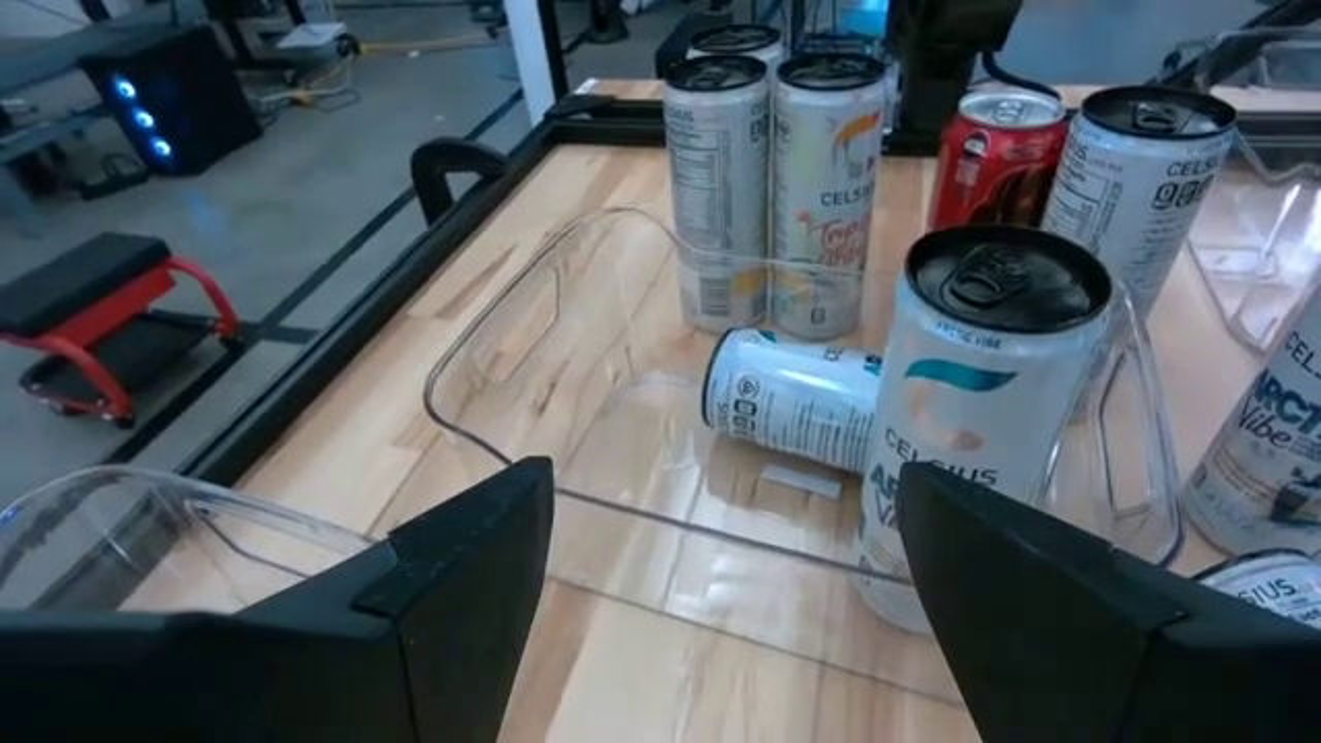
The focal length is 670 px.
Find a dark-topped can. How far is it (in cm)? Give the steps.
Location: (1002, 292)
Edge pixels: (882, 386), (1063, 420)
Apparent size = sqrt((1063 - 882)^2 + (420 - 386)^2) = 184 px
Physical size: about 5.1 cm
Depth = focal length * physical size / apparent size = 670 * 5.1 / 184 = 18.6 cm
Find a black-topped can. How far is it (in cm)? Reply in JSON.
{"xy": [750, 40], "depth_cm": 38.7}
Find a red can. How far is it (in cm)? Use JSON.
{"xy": [1006, 133], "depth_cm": 35.1}
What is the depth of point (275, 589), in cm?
32.0
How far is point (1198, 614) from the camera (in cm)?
6.0
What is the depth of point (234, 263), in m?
2.302
